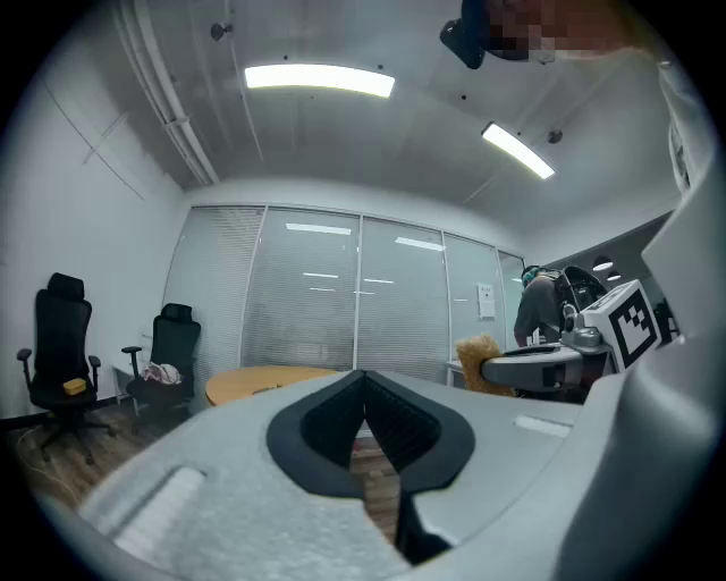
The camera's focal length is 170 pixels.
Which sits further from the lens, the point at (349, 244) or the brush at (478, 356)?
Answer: The point at (349, 244).
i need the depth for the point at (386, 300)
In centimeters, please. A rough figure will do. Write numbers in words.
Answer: One hundred seventy-five centimetres.
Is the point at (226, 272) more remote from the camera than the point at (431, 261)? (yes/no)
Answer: No.
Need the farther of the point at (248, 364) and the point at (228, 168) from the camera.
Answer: The point at (228, 168).
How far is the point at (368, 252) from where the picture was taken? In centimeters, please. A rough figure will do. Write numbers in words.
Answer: One hundred eighty-four centimetres.
